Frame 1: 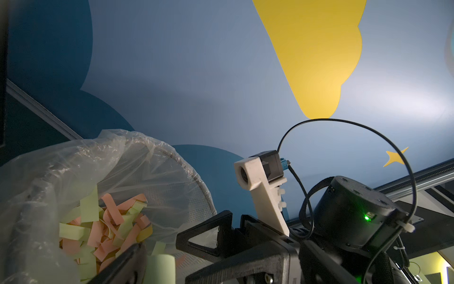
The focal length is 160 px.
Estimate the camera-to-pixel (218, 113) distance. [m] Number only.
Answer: 0.412
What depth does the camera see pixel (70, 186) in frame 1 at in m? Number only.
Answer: 0.137
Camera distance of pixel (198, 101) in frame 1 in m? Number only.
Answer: 0.397
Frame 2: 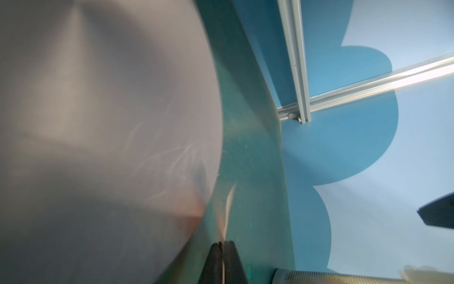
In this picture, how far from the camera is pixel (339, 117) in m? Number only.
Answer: 0.502
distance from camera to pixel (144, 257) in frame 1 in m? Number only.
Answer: 0.096
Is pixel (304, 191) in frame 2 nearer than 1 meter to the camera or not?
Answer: Yes.
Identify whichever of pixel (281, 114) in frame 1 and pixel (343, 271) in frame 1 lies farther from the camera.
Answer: pixel (281, 114) in frame 1
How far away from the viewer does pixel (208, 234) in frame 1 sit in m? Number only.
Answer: 0.220
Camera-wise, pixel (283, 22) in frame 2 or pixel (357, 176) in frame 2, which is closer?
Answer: pixel (283, 22) in frame 2
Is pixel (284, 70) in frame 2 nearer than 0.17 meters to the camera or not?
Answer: No.
